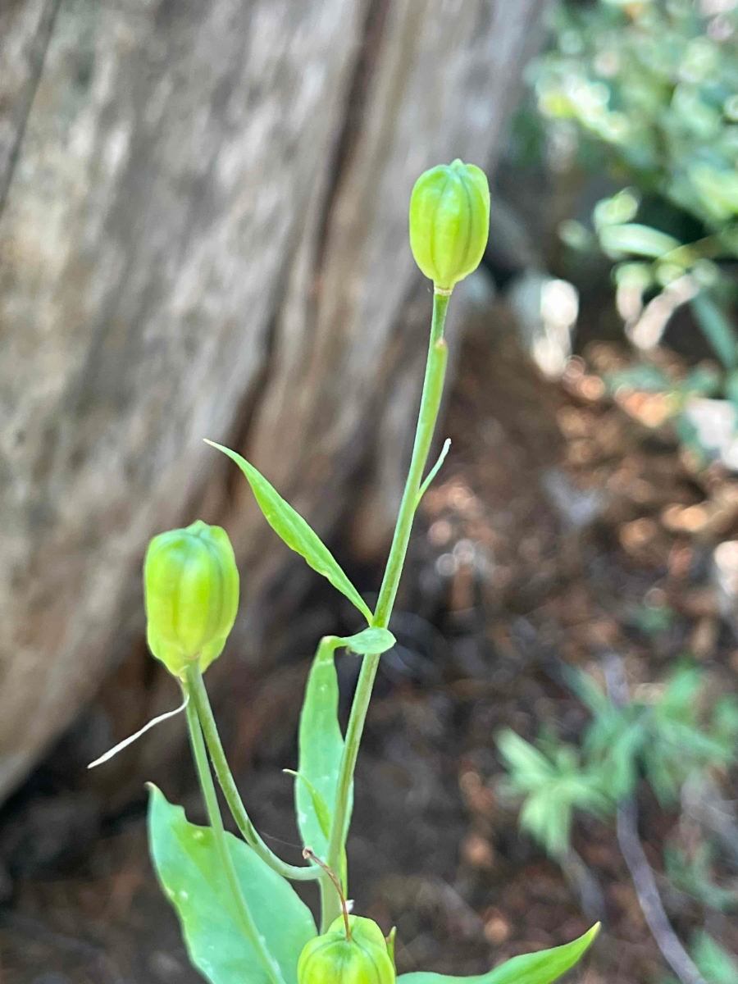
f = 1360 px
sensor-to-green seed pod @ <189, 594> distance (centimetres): 22.6
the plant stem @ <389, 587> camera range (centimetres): 22.3
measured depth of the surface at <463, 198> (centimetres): 22.0
